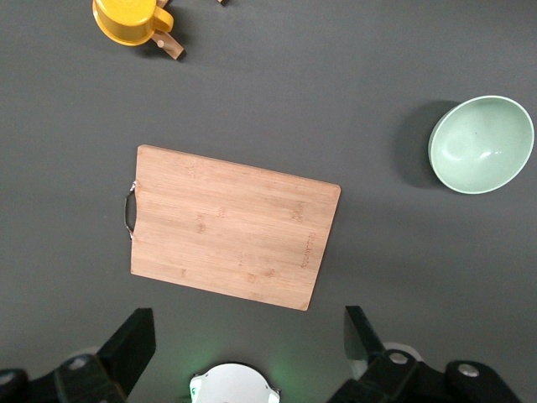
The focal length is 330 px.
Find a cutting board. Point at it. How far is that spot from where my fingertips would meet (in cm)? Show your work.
Where the fingertips would meet: pixel (250, 328), depth ≈ 16.4 cm
Cutting board: pixel (228, 228), depth ≈ 54.9 cm
Forward = object depth − fingertip depth = 54.9 − 16.4 = 38.5 cm
Right of the fingertips ≈ -6.1 cm
Down from the fingertips ≈ -2.2 cm
Straight-line distance = √(forward² + right² + down²) = √(38.5² + (-6.1)² + (-2.2)²) = 39.0 cm
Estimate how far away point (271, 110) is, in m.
0.50
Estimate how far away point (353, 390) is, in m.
0.08
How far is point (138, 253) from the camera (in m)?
0.58
